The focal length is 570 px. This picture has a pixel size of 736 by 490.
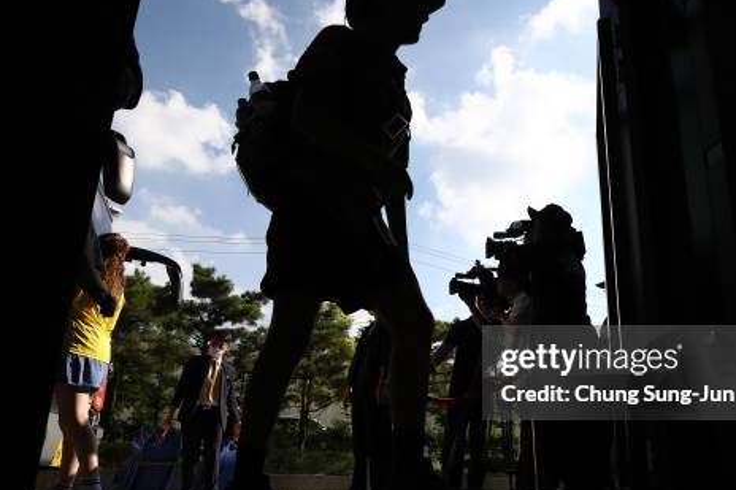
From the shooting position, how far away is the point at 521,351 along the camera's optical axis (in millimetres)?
3121

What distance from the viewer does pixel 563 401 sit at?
284cm

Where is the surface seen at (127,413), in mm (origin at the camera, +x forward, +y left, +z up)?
(21420, 8873, -6242)

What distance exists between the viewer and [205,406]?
516 centimetres

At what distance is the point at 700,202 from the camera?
2.94 m

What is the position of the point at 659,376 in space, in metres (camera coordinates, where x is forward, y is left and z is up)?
(2.80, -1.47, -0.66)

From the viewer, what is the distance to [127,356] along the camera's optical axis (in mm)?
18639

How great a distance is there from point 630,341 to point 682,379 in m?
0.34

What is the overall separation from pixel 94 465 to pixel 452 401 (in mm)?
2066

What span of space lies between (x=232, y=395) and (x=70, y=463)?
276 centimetres

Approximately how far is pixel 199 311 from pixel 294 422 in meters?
8.20

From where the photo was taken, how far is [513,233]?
400 centimetres

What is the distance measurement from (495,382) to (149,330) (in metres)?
18.3

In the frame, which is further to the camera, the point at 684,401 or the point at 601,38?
the point at 601,38

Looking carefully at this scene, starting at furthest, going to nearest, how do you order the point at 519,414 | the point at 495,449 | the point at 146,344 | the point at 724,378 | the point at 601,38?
the point at 146,344
the point at 495,449
the point at 601,38
the point at 519,414
the point at 724,378

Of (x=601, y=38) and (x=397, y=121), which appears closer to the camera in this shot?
(x=397, y=121)

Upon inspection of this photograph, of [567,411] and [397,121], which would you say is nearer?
[397,121]

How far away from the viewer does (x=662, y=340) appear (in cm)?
283

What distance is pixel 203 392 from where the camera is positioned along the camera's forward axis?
5.16 m

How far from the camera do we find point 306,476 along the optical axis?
38.6ft

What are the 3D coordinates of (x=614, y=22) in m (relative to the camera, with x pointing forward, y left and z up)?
(3.70, -1.61, 1.45)

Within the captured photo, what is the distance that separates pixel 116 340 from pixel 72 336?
57.8 ft

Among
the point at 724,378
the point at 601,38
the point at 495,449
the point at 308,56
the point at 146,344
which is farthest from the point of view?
the point at 146,344
